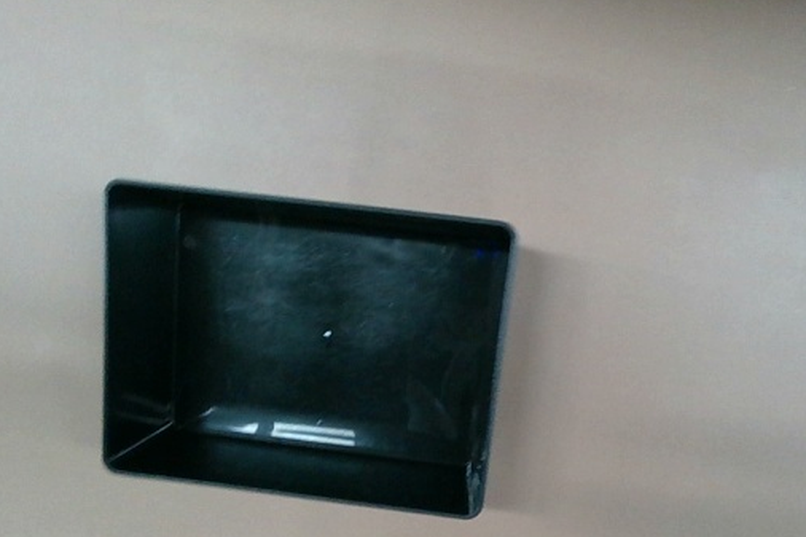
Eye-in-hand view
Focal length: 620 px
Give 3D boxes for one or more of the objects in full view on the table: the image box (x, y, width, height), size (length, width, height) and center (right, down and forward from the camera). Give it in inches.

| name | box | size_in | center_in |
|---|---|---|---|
| black plastic tray | [104, 180, 411, 336] | [13.2, 9.9, 3.0] | [-3.2, 2.7, 22.0] |

